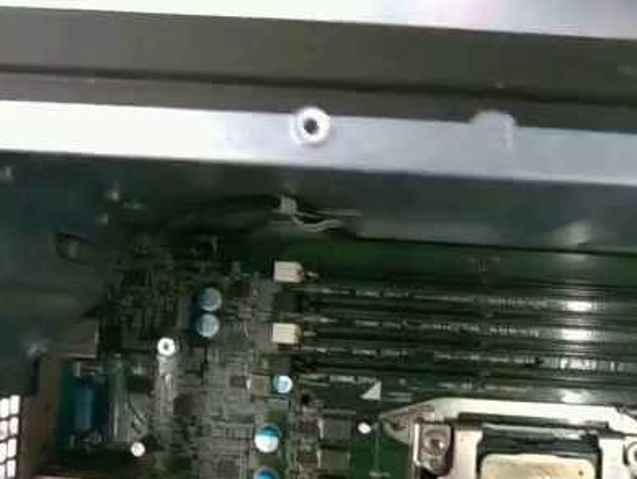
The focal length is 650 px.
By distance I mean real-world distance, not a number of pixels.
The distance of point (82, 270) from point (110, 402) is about 8.2 centimeters.
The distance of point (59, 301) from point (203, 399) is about 8.4 centimeters.
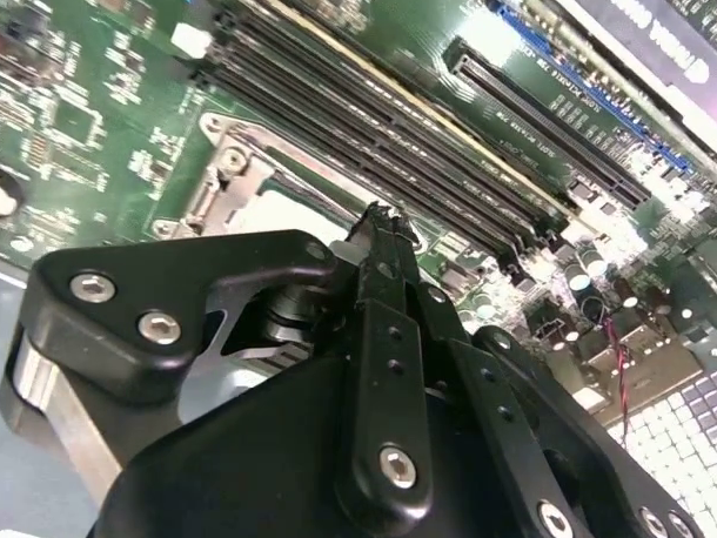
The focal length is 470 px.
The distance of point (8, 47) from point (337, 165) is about 11.5 centimeters.
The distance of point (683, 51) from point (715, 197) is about 12.2 centimeters.
